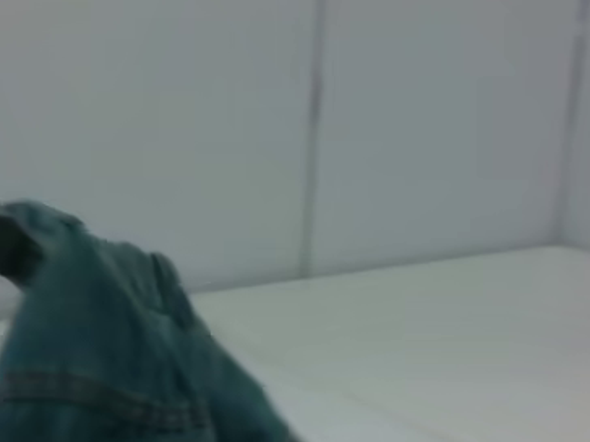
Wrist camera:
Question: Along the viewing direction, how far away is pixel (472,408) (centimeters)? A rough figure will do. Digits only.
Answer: 67

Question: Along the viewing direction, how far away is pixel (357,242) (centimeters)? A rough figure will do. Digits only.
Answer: 103

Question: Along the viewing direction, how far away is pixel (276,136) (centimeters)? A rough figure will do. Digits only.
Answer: 93

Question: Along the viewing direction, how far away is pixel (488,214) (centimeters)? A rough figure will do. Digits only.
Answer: 113

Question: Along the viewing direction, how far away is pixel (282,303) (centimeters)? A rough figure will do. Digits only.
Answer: 92

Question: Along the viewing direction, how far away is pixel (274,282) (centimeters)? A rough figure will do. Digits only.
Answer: 98

